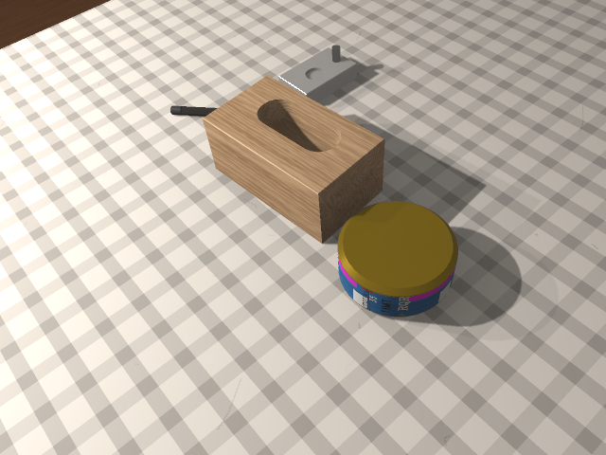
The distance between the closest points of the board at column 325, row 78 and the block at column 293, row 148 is 3.8 centimetres.
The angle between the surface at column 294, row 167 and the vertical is 90°.
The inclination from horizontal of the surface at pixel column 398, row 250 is 0°.
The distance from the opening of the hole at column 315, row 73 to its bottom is 0.3 centimetres.
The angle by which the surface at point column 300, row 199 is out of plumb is 0°.
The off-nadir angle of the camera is 39°.
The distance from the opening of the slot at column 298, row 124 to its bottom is 3.4 centimetres.
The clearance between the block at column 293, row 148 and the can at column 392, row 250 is 1.6 centimetres.
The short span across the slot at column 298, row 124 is 3.4 centimetres.
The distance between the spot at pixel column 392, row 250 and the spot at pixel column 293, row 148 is 11.1 centimetres.
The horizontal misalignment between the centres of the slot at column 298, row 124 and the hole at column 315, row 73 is 12.3 centimetres.
